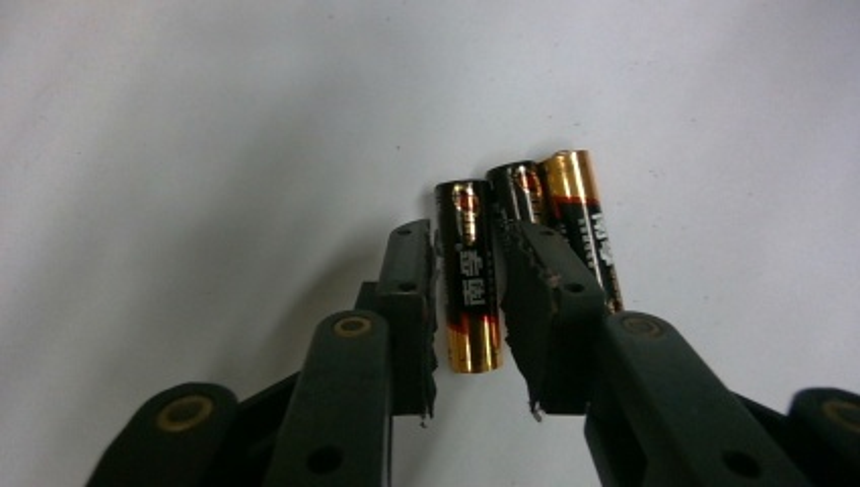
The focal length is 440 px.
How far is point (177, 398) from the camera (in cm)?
6.1
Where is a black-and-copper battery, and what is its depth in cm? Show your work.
Pixel: (461, 195)
Opposite edges: (461, 180), (476, 373)
Apparent span = √((476 − 461)² + (373 − 180)²) = 194 px
Physical span ≈ 4.9 cm
Distance from the camera = focal length × physical span ÷ apparent span = 440 × 4.9 ÷ 194 = 11.1 cm
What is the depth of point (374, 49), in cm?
12.4
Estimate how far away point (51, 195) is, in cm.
11.8
